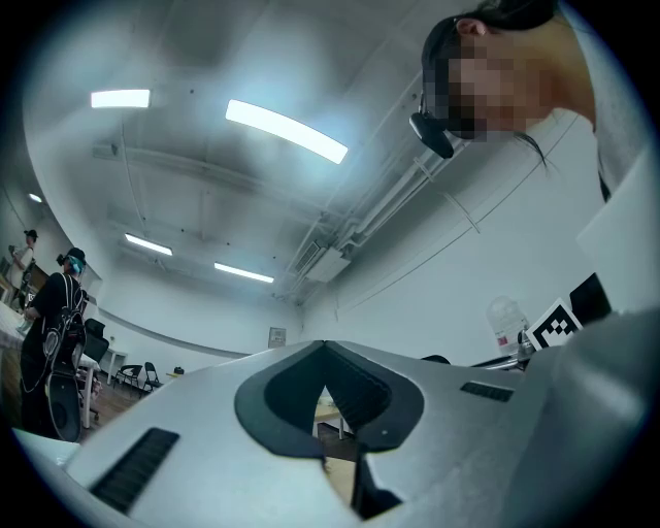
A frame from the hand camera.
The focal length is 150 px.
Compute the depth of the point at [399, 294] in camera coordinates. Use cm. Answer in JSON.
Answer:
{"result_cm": 197.5}
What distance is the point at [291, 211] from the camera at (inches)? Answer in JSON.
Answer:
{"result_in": 97.2}
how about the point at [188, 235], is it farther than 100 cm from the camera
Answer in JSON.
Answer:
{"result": true}
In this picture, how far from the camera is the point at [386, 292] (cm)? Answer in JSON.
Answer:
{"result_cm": 219.6}
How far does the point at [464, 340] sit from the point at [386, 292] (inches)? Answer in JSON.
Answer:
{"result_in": 47.8}
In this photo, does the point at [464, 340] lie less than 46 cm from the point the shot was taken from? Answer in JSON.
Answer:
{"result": false}
